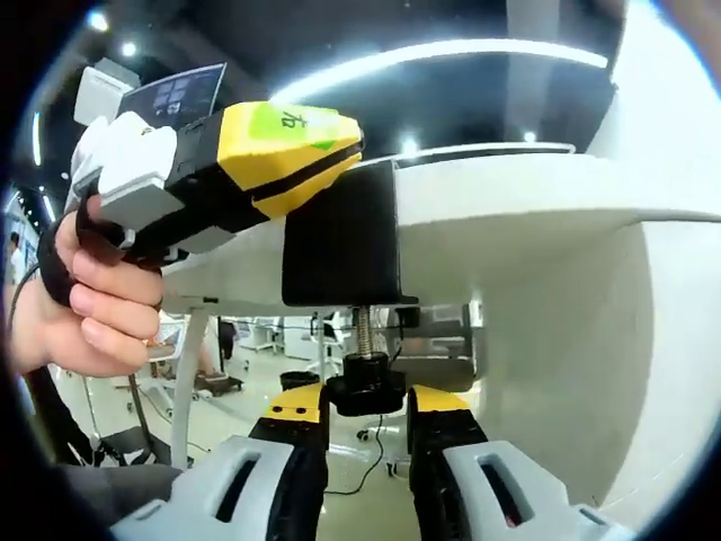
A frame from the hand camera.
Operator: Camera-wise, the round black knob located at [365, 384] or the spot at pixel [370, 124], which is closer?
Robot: The round black knob located at [365, 384], I think.
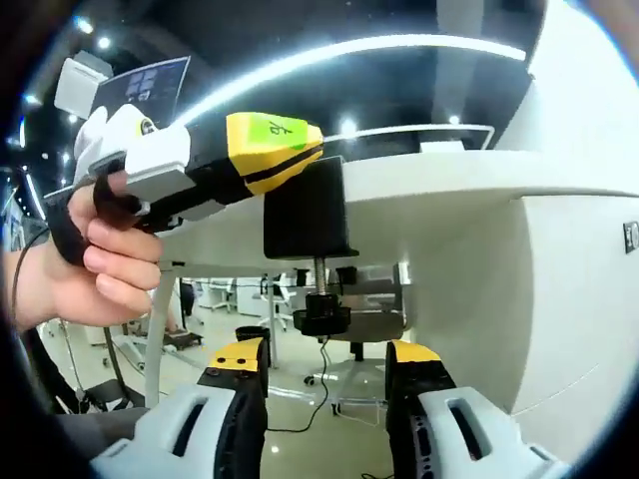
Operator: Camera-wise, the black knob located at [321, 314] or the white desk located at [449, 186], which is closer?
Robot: The white desk, I think.
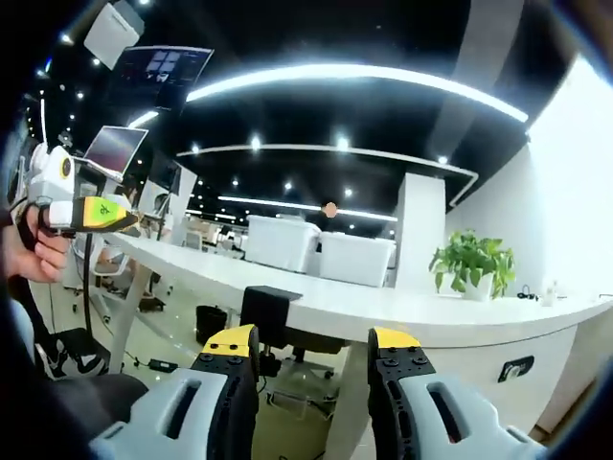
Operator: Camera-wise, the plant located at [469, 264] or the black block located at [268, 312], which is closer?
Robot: The black block, I think.
